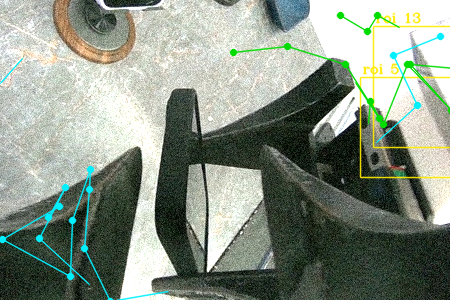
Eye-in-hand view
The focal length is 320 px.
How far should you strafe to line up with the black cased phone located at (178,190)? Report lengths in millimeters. left by 8 mm
